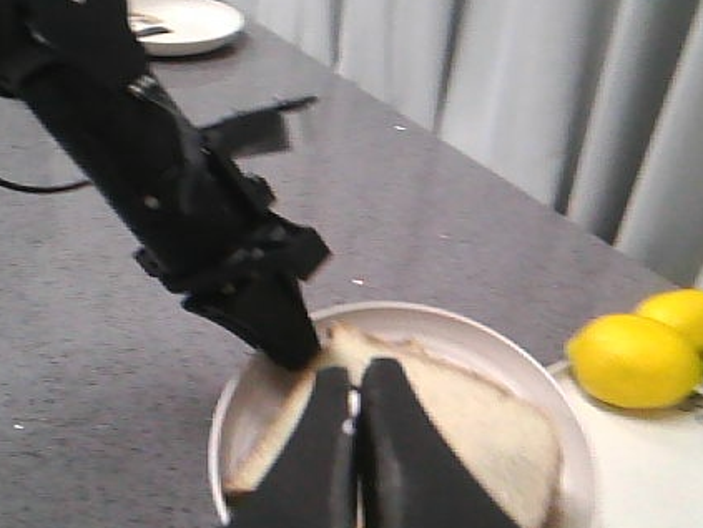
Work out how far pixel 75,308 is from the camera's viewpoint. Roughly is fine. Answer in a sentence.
In camera coordinates, pixel 75,308 has a depth of 63 cm.
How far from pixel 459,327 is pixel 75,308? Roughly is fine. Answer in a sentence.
The distance of pixel 75,308 from pixel 459,327 is about 31 cm.
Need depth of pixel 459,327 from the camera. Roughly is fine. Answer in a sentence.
From where the picture was taken, pixel 459,327 is about 49 cm away.
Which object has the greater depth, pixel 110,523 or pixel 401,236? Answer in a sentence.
Between pixel 110,523 and pixel 401,236, the object deeper in the scene is pixel 401,236.
